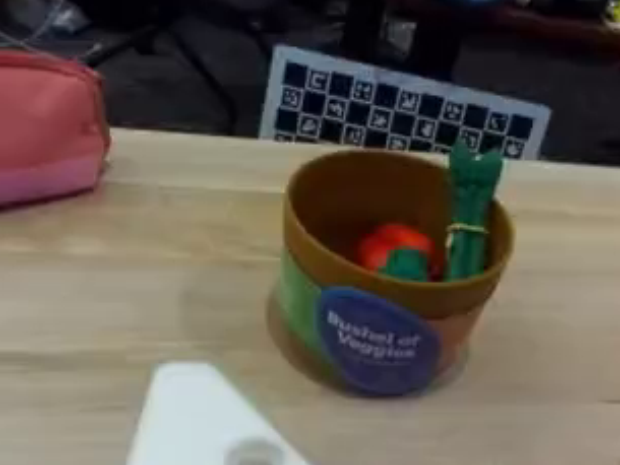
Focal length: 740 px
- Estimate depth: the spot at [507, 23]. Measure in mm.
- 1529 millimetres from the camera.
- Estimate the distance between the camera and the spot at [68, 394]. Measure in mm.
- 412 millimetres or so.
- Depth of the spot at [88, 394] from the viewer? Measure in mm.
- It's roughly 415 millimetres from the lens.
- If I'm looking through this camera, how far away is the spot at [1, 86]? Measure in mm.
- Roughly 528 millimetres from the viewpoint.
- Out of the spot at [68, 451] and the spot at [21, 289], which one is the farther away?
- The spot at [21, 289], by depth.
